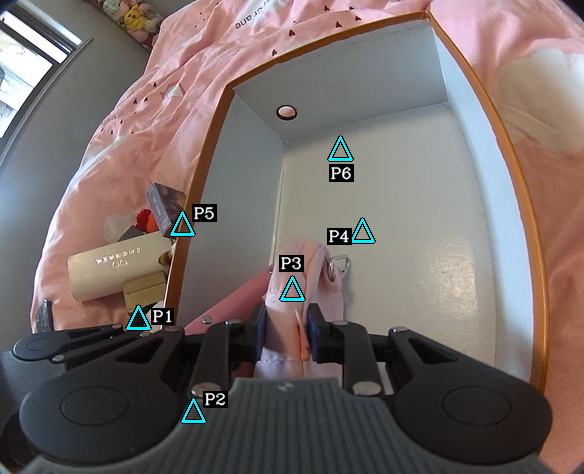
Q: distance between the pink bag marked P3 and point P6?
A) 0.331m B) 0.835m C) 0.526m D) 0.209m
D)
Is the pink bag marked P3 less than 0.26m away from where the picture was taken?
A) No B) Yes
B)
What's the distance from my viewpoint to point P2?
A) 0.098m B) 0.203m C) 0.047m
C)
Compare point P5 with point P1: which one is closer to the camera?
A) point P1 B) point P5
B)
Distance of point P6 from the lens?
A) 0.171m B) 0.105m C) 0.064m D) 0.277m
D)
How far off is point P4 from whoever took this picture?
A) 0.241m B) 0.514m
A)
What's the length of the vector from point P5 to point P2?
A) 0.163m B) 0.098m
A)
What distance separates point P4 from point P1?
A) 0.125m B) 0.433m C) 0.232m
C)
